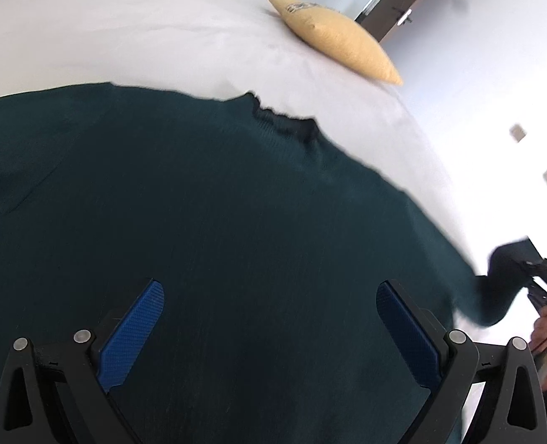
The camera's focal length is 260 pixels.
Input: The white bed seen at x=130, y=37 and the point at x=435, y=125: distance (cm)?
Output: 187.9
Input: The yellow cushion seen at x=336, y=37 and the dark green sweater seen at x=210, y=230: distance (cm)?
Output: 63.9
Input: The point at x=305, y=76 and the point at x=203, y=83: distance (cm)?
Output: 27.3
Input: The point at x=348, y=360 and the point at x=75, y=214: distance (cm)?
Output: 24.0
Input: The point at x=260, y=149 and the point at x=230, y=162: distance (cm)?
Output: 4.8
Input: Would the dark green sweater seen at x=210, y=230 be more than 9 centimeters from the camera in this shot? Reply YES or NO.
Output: YES
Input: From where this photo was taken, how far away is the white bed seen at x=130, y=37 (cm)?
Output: 28.2
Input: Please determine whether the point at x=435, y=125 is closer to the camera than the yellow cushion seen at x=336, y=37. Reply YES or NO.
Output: NO
